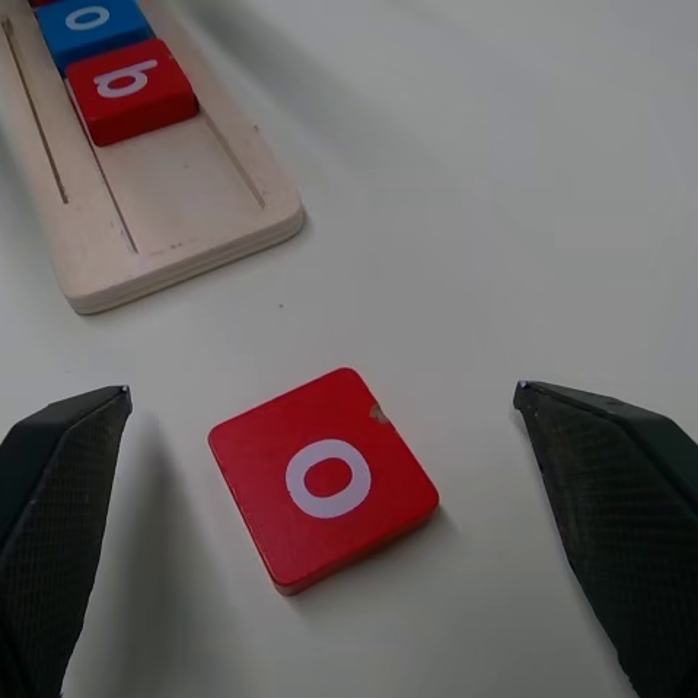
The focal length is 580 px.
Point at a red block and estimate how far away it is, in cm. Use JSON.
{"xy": [325, 481], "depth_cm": 10.3}
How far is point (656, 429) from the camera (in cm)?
7.4
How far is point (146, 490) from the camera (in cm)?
11.5
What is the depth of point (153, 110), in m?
0.165
